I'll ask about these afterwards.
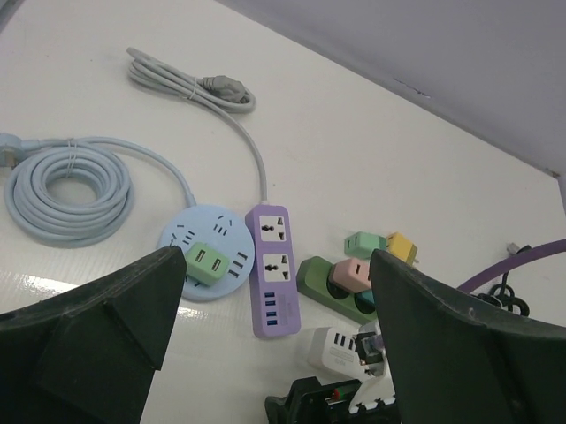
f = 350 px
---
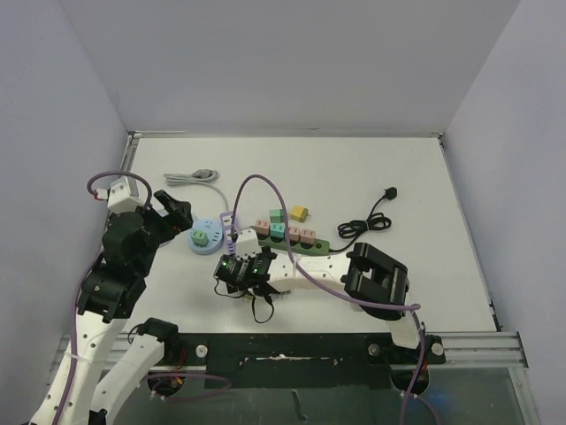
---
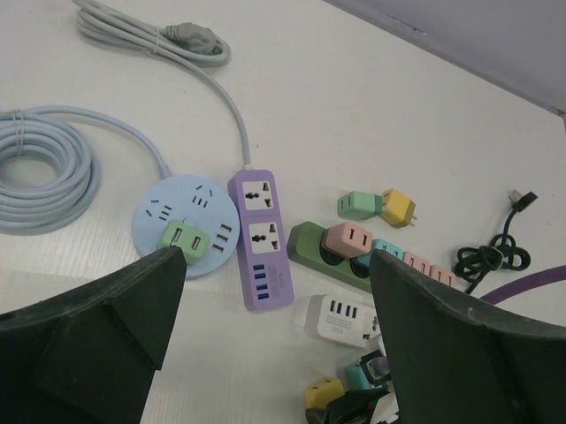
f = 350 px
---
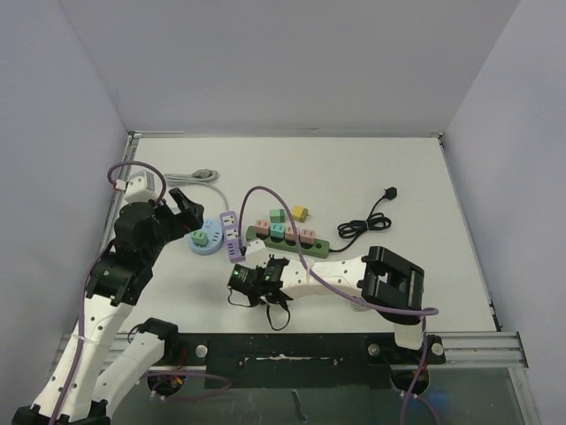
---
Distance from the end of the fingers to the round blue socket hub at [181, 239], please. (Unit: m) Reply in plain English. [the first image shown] approx 0.257 m
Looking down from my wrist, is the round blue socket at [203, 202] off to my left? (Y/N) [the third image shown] Y
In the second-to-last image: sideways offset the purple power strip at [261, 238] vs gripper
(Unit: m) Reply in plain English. Something like 0.026 m left.
